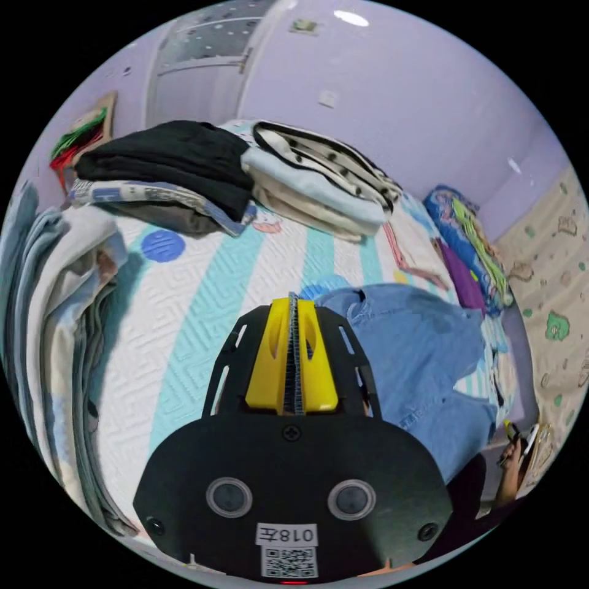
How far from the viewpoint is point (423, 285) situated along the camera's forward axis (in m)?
0.53

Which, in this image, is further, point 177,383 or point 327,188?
point 327,188

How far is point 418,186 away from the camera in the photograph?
1.21m

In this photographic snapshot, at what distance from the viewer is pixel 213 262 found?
273 millimetres

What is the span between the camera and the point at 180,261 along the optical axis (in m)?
0.25

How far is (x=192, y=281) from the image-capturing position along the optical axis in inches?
9.49

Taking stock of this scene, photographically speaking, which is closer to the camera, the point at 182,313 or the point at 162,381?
the point at 162,381

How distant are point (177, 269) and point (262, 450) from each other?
286 millimetres

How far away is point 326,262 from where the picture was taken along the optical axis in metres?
0.38

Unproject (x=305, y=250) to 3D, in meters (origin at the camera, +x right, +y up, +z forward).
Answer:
(0.020, 0.110, 0.375)

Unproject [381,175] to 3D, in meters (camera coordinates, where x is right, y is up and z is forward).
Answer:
(0.241, 0.349, 0.376)

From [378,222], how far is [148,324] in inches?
20.30

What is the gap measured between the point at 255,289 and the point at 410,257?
20.60 inches

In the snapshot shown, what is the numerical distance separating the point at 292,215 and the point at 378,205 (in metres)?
0.23

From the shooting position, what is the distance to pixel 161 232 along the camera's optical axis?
0.823 ft

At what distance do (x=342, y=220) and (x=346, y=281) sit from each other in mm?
153

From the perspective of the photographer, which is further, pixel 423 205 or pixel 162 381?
pixel 423 205

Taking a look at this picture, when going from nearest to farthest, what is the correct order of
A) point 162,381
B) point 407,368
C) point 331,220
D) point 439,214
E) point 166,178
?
point 162,381 < point 166,178 < point 407,368 < point 331,220 < point 439,214

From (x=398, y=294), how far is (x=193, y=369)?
449 millimetres

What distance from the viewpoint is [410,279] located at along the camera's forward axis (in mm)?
506

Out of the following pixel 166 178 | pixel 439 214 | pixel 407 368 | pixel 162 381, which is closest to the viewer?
pixel 162 381

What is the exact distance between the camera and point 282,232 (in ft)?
1.23

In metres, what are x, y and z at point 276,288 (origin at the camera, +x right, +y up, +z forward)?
(-0.035, 0.020, 0.300)
